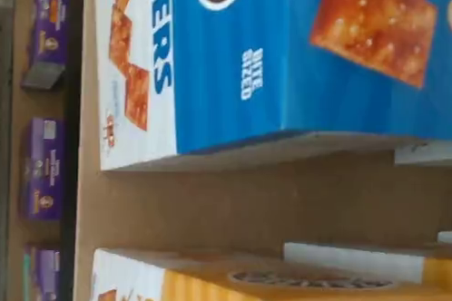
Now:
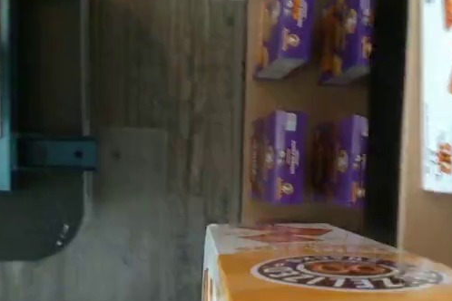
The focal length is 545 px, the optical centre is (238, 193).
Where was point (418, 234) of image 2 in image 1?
[98, 218]
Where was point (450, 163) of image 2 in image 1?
[113, 135]
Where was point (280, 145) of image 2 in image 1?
[38, 155]
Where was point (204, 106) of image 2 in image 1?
out of view
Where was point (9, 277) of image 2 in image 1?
out of view
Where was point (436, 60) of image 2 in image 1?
[101, 27]
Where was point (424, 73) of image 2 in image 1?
[97, 44]
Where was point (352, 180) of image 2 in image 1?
hidden
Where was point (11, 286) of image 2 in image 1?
out of view
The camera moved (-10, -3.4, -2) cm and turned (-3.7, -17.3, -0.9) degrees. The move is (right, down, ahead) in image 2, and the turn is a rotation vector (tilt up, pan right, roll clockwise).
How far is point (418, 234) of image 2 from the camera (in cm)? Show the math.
Match in image 1: (98, 218)
Lens distortion: small
Without the rotation = (98, 218) rotated by (3.7, 17.3, 0.9) degrees = (266, 181)
Parallax in x = 266 − 418 = -152 px
Pixels from centre = 266 − 238 = 28 px
Depth = (focal length × move right − pixels from centre × move ahead) / parallax = (545 × (-10) − 28 × (-2)) / (-152) = (-5450 − (-56)) / (-152) = -5394 / (-152) = 35.5 cm
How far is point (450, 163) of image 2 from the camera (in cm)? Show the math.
Match in image 1: (113, 135)
Lens distortion: small
Without the rotation = (113, 135) rotated by (3.7, 17.3, 0.9) degrees = (281, 100)
Parallax in x = 281 − 450 = -169 px
Pixels from centre = 281 − 238 = 43 px
Depth = (focal length × move right − pixels from centre × move ahead) / parallax = (545 × (-10) − 43 × (-2)) / (-169) = (-5450 − (-86)) / (-169) = -5364 / (-169) = 31.7 cm
